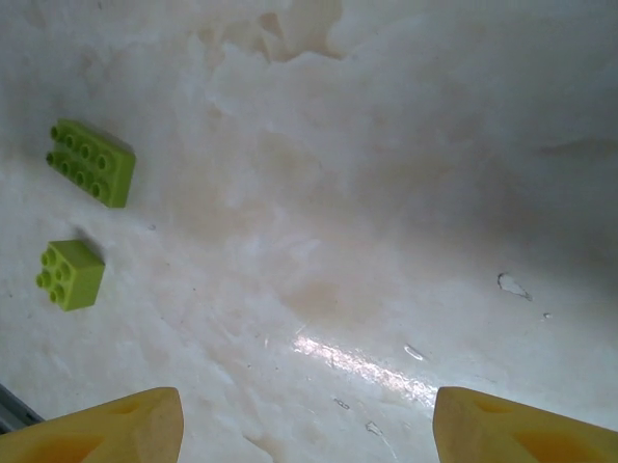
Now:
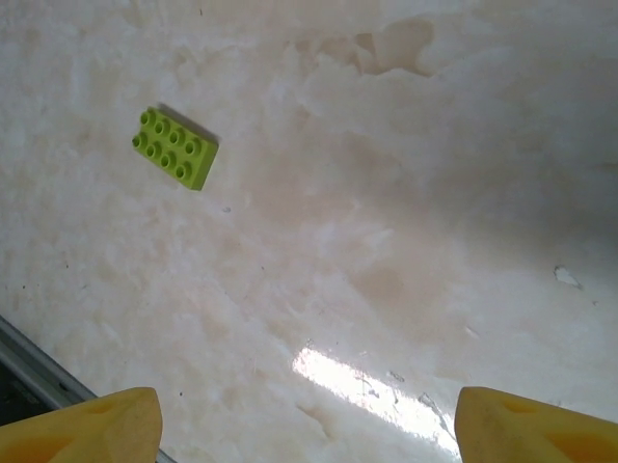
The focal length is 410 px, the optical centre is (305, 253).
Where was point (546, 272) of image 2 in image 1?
[490, 281]
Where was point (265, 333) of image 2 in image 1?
[205, 360]
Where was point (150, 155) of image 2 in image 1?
[65, 173]
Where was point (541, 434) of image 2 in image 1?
on the gripper
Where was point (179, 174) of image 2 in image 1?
[95, 193]
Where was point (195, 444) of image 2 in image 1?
out of view
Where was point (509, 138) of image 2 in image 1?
[435, 125]
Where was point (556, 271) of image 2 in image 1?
[500, 279]
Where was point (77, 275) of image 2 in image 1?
[21, 304]
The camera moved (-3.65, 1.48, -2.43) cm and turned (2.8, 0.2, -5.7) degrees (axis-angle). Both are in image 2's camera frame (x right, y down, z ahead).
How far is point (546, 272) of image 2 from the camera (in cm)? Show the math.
Same point in image 1: (490, 281)
Lens distortion: small
Corrected for the turn = (490, 281) rotated by (-2.8, -0.2, 5.7) degrees = (485, 319)
Parallax in x = 485 − 546 = -61 px
Pixels from centre = 485 − 305 = 180 px
Depth = (focal length × move right − pixels from centre × move ahead) ÷ parallax = (410 × (-3.65) − 180 × (-2.43)) ÷ (-61) = (-1496.5 − (-437.4)) ÷ (-61) = -1059.1 ÷ (-61) = 17.4 cm
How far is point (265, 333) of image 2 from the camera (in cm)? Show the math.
Same point in image 1: (205, 360)
Lens distortion: small
Corrected for the turn = (205, 360) rotated by (-2.8, -0.2, 5.7) degrees = (191, 371)
Parallax in x = 191 − 265 = -74 px
Pixels from centre = 191 − 305 = -114 px
Depth = (focal length × move right − pixels from centre × move ahead) ÷ parallax = (410 × (-3.65) − (-114) × (-2.43)) ÷ (-74) = (-1496.5 − 277.02) ÷ (-74) = -1773.52 ÷ (-74) = 24.0 cm
